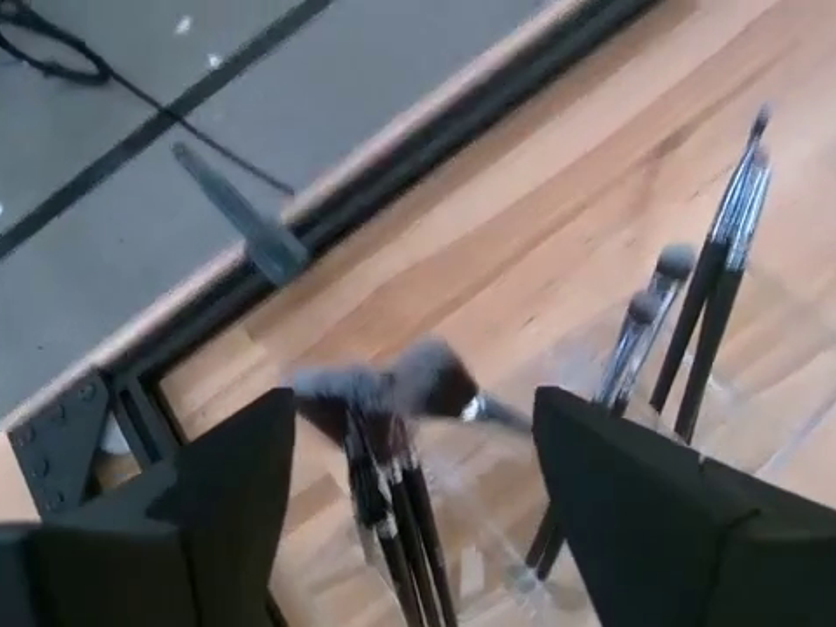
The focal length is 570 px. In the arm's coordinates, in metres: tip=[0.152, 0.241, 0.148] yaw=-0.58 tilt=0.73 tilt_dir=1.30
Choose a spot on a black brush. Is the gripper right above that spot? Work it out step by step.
Black brush: pixel (439, 391)
Going straight down, the gripper lands at: (483, 474)
Error right in the picture ≈ -0.002 m
Error up in the picture ≈ 0.016 m
Picture right, in the arm's axes = (cos(yaw), sin(yaw)) = (cos(-0.58), sin(-0.58)) = (0.836, -0.548)
Picture up, in the arm's axes = (-sin(yaw), cos(yaw)) = (0.548, 0.836)
Move = error right × picture right + error up × picture up = -0.002 × (0.836, -0.548) + 0.016 × (0.548, 0.836) = (0.007, 0.014) m
Goal = tip + move = (0.152, 0.241) + (0.007, 0.014) = (0.159, 0.255) m
Length of the move = √(0.007² + 0.014²) = 0.016 m
Lined up (within 0.02 m)? 0.016 < 0.02, so yes
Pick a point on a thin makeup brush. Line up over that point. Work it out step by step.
Thin makeup brush: pixel (714, 251)
Going straight down, the gripper lands at: (483, 474)
Error right in the picture ≈ 0.083 m
Error up in the picture ≈ 0.061 m
Picture right, in the arm's axes = (cos(yaw), sin(yaw)) = (cos(-0.58), sin(-0.58)) = (0.836, -0.548)
Picture up, in the arm's axes = (-sin(yaw), cos(yaw)) = (0.548, 0.836)
Move = error right × picture right + error up × picture up = 0.083 × (0.836, -0.548) + 0.061 × (0.548, 0.836) = (0.103, 0.006) m
Goal = tip + move = (0.152, 0.241) + (0.103, 0.006) = (0.255, 0.247) m
Length of the move = √(0.103² + 0.006²) = 0.103 m
Lined up already (within 0.02 m)? 0.103 ≥ 0.02, so no
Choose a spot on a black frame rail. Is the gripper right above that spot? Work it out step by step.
Black frame rail: pixel (117, 392)
Going straight down, the gripper lands at: (483, 474)
Error right in the picture ≈ -0.182 m
Error up in the picture ≈ 0.042 m
Picture right, in the arm's axes = (cos(yaw), sin(yaw)) = (cos(-0.58), sin(-0.58)) = (0.836, -0.548)
Picture up, in the arm's axes = (-sin(yaw), cos(yaw)) = (0.548, 0.836)
Move = error right × picture right + error up × picture up = -0.182 × (0.836, -0.548) + 0.042 × (0.548, 0.836) = (-0.129, 0.135) m
Goal = tip + move = (0.152, 0.241) + (-0.129, 0.135) = (0.023, 0.376) m
Length of the move = √((-0.129)² + 0.135²) = 0.187 m
Lined up (within 0.02 m)? 0.187 ≥ 0.02, so no
